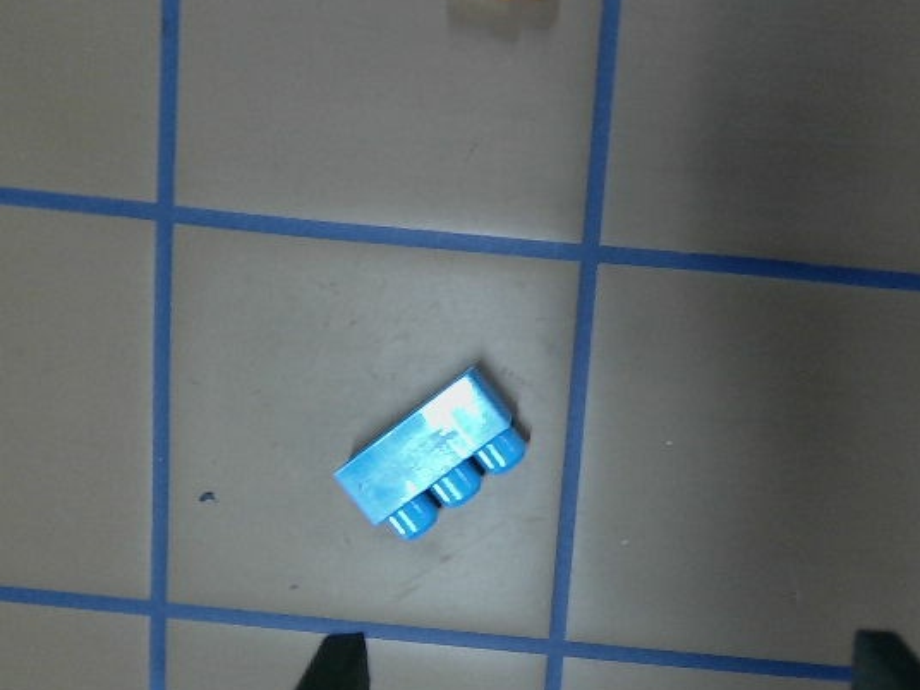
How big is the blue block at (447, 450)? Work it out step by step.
Physical span ≈ 9.7 cm
Opposite edges: (366, 513), (505, 406)
Apparent span = √((505 - 366)² + (513 - 406)²) = 175 px
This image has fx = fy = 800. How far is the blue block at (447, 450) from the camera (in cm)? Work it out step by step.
Depth = focal length · physical span / apparent span = 800 · 9.7 / 175 = 44.3 cm
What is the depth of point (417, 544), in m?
0.472
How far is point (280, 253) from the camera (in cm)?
45.1
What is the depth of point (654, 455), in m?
0.462
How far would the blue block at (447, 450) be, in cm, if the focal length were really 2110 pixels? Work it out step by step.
Depth = focal length · physical span / apparent span = 2110 · 9.7 / 175 = 117.0 cm
